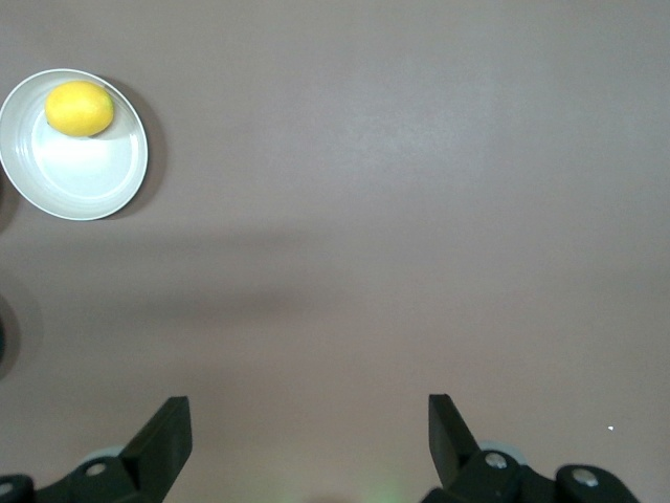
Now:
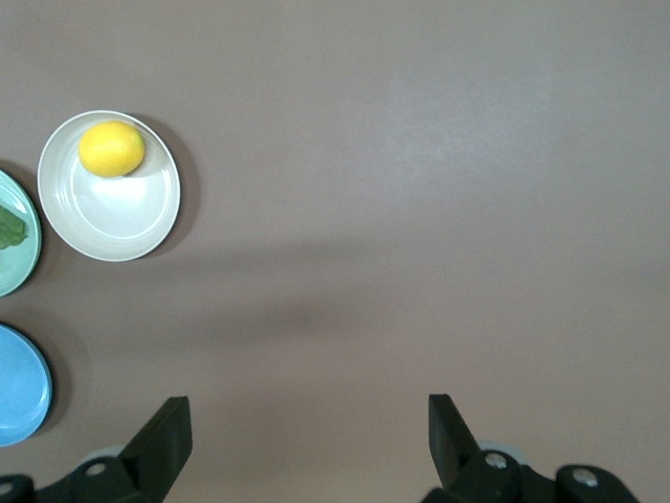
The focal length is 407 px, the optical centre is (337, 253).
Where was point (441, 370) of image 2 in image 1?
[380, 339]
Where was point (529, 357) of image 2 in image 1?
[456, 332]
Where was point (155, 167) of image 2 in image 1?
[123, 131]
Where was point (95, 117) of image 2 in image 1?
[64, 76]
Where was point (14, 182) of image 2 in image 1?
out of view
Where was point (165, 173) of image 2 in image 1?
[133, 138]
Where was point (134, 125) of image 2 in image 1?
[104, 87]
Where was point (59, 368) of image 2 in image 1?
[7, 323]
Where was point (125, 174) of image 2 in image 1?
[91, 135]
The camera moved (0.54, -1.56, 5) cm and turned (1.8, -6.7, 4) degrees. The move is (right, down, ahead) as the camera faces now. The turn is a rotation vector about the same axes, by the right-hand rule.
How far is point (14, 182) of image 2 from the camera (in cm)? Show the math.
Match in image 1: out of view, so can't triangulate
Depth ≈ 53.8 cm
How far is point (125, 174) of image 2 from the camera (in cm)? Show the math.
Match in image 1: (91, 135)
Lens distortion: small
Without the rotation = (91, 135) rotated by (-1.8, 6.7, -4) degrees = (147, 170)
Disparity in x = 147 - 125 = 22 px
Pixels from centre = 147 - 337 = -190 px
Depth = (focal length · move right - pixels from centre · move ahead) / disparity = (407 · 0.54 - (-190) · 5) / 22 = (219.78 - (-950)) / 22 = 1169.78 / 22 = 53.2 cm
